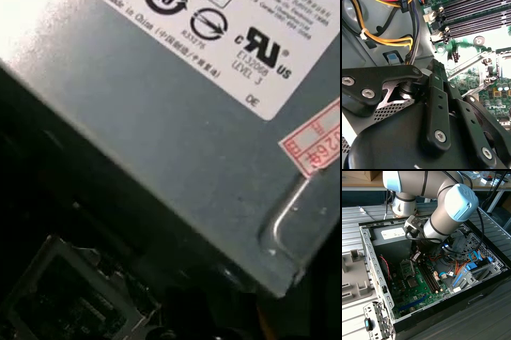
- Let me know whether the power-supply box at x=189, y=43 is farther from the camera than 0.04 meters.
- Yes.
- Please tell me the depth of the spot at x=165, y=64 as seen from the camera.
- 0.064 meters.
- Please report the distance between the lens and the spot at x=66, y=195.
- 0.202 meters.
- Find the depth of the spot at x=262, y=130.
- 0.062 meters.
